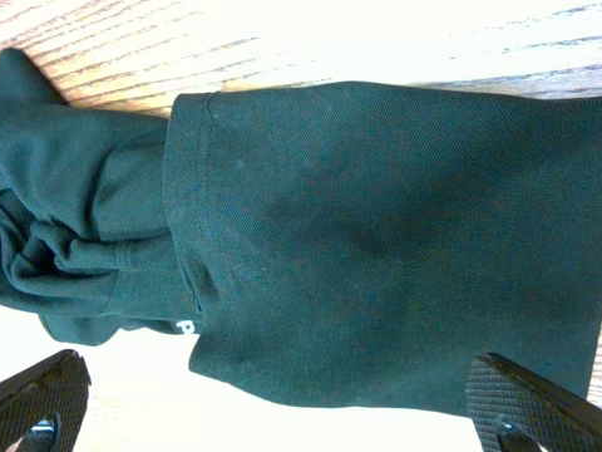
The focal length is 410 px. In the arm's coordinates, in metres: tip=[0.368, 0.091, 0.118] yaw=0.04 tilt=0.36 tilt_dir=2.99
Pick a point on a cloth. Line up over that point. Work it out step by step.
Cloth: at (390, 220)
Going straight down, the gripper lands at: (351, 235)
Offset right in the image ~ 0.015 m
Offset up in the image ~ 0.006 m
Image right, in the arm's axes = (cos(yaw), sin(yaw)) = (cos(0.04), sin(0.04)) = (0.999, 0.040)
Image up, in the arm's axes = (-sin(yaw), cos(yaw)) = (-0.040, 0.999)
Move = offset right * image right + offset up * image up = 0.015 * (0.999, 0.040) + 0.006 * (-0.040, 0.999) = (0.015, 0.007) m
Goal = tip + move = (0.368, 0.091) + (0.015, 0.007) = (0.383, 0.098) m
Distance to move = sqrt(0.015**2 + 0.007**2) = 0.017 m
Lined up already (within 0.02 m)? 0.017 < 0.02, so yes
